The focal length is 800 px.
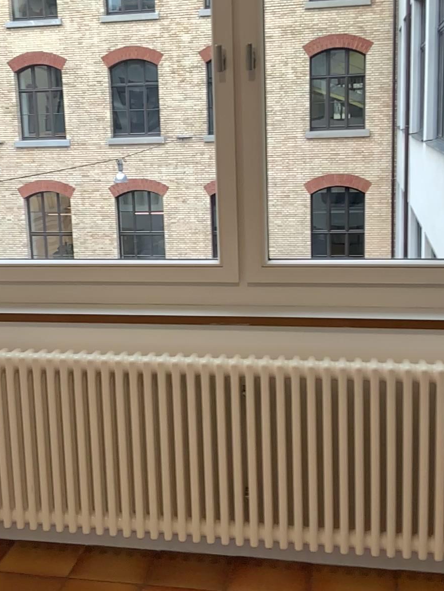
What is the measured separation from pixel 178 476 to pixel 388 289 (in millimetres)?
885

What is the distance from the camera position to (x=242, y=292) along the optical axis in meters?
2.56

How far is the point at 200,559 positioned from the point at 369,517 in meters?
0.58

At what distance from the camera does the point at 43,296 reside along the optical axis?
265cm

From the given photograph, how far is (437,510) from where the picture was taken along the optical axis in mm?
2426

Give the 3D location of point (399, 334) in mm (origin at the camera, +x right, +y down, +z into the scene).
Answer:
(543, 116, 2469)

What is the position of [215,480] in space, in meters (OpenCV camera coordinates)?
(-0.02, 0.58, 2.54)

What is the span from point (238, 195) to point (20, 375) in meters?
0.90

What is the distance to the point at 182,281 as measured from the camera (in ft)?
8.46

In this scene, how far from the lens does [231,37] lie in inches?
92.6

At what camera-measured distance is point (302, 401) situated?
246 cm

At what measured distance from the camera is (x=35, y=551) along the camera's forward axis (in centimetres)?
271

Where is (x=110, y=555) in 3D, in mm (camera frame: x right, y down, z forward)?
(-371, 864, 2703)

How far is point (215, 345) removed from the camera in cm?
254

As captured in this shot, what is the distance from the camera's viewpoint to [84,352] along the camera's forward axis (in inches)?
101
